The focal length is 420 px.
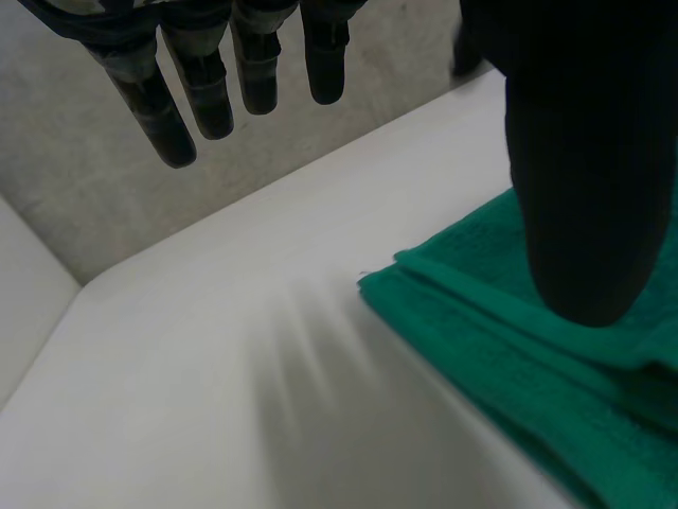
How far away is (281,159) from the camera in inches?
27.17

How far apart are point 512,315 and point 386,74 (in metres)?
0.57

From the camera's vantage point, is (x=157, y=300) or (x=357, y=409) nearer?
(x=357, y=409)

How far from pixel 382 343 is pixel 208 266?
0.30 m

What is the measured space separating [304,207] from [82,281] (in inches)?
16.28

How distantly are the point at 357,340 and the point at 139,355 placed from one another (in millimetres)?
222

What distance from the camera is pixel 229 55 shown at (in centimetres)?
61.2

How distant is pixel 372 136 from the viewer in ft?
2.23

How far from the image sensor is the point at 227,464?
0.716 ft

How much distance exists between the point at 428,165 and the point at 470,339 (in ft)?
0.93

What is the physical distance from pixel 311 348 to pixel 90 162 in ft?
1.75

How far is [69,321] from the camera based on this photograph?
541mm

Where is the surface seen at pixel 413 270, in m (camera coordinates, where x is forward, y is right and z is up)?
(0.283, 0.050, -0.009)

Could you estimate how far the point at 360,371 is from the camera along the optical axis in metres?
0.23

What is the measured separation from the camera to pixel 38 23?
21.32 inches

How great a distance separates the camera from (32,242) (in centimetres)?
60.1

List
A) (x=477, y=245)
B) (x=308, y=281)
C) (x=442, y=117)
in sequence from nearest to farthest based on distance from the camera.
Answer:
(x=477, y=245), (x=308, y=281), (x=442, y=117)

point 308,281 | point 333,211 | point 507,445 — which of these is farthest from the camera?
point 333,211

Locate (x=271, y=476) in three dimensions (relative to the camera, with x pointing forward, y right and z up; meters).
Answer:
(0.200, -0.033, -0.106)

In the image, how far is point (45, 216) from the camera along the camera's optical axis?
0.62m

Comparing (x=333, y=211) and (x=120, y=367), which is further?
(x=333, y=211)

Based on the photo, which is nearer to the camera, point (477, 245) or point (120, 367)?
point (477, 245)

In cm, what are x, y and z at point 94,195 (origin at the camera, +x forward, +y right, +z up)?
(63.3, -37.6, 9.6)
